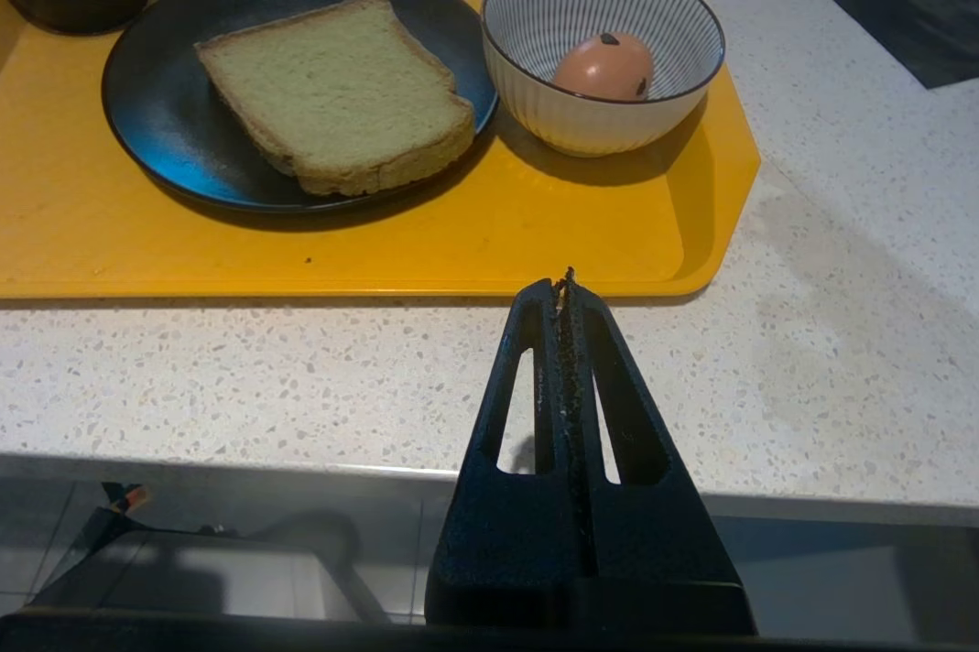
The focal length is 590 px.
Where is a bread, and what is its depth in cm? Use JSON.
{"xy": [336, 90], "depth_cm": 27.5}
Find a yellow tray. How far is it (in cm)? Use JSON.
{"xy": [47, 222], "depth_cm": 27.4}
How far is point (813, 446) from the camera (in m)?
0.25
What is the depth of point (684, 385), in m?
0.26
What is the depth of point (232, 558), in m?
0.80
